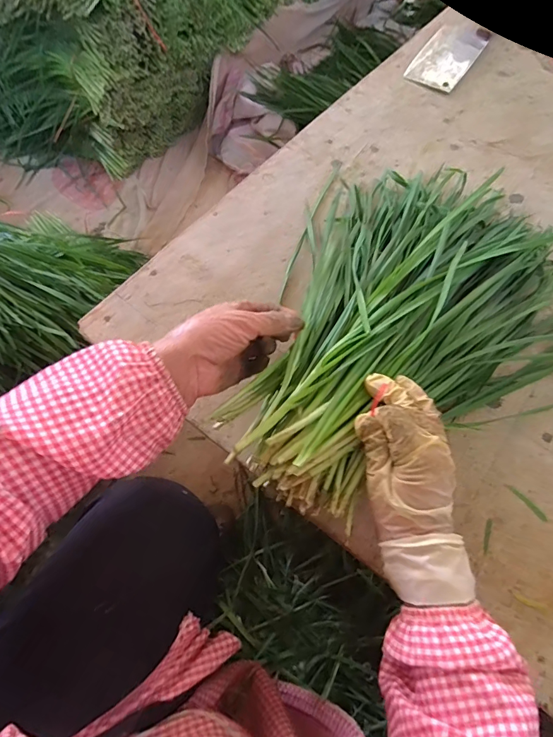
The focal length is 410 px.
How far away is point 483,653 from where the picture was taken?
256 millimetres

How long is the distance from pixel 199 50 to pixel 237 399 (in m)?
1.01

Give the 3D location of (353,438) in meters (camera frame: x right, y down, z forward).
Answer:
(0.065, 0.060, 0.351)

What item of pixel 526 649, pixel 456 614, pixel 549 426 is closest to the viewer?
pixel 456 614

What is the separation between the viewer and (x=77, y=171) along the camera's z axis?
108.6cm

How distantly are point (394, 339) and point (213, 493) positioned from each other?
52.3 cm

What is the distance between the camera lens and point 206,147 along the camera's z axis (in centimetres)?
109.9

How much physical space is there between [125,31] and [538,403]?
1009 millimetres

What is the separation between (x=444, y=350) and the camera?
1.300 ft

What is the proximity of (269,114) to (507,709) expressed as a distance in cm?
118.0

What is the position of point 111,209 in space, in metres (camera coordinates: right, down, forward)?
(-0.419, -0.405, 1.045)

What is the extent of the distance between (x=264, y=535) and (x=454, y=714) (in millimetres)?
490

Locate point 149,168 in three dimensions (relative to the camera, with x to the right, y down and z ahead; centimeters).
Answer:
(-33.7, -53.3, 109.3)

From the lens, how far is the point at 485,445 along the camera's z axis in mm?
429

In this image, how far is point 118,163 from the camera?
1.06 metres

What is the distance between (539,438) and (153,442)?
391 millimetres

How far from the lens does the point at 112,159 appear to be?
1.06 metres

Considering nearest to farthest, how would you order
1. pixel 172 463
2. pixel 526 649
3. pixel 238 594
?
pixel 526 649, pixel 238 594, pixel 172 463

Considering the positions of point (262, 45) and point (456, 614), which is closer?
point (456, 614)

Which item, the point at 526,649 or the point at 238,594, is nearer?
the point at 526,649

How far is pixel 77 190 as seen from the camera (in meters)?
1.06

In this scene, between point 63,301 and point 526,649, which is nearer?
point 526,649

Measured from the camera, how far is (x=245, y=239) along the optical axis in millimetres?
530
